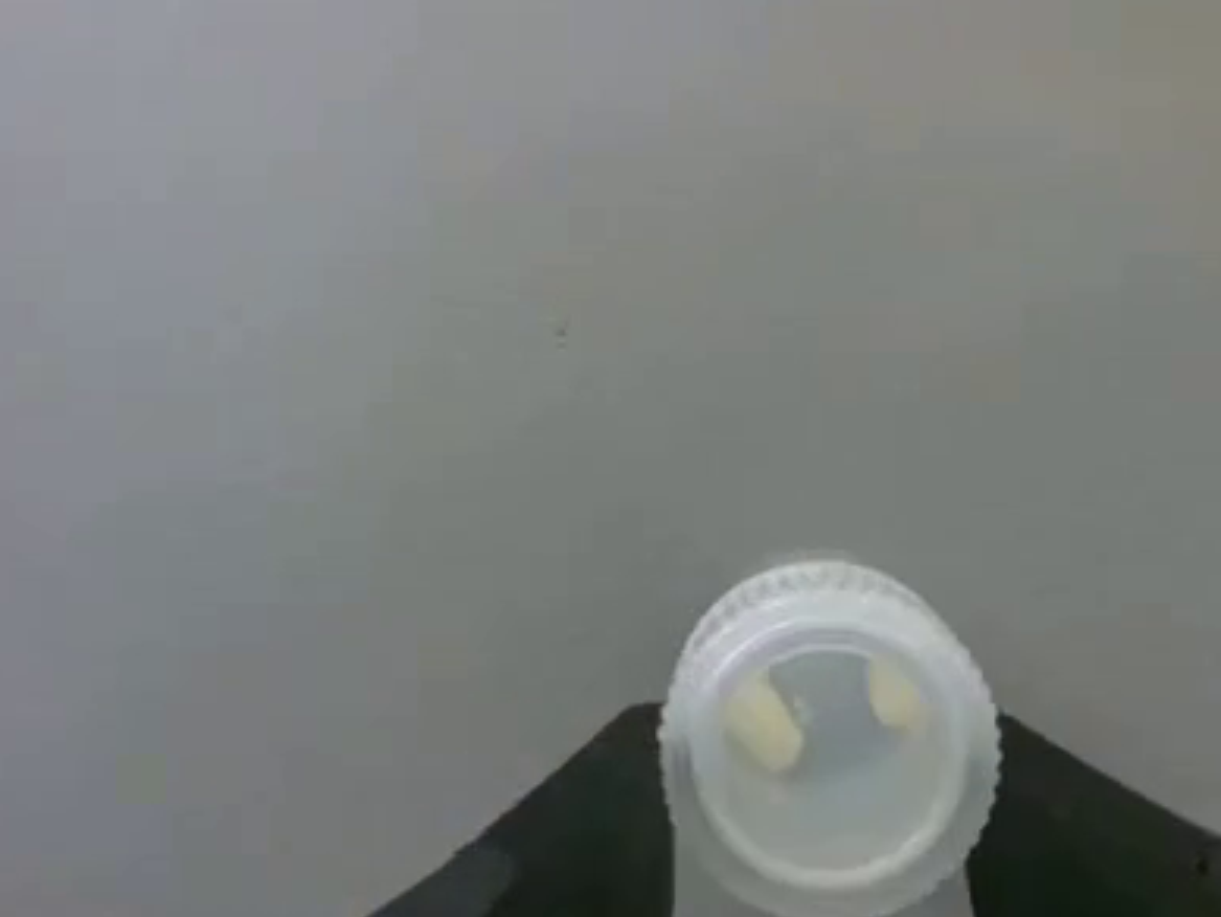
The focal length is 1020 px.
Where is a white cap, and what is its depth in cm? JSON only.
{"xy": [827, 711], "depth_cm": 9.3}
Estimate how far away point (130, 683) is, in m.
0.204
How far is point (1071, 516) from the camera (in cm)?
17.1
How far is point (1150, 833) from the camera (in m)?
0.076
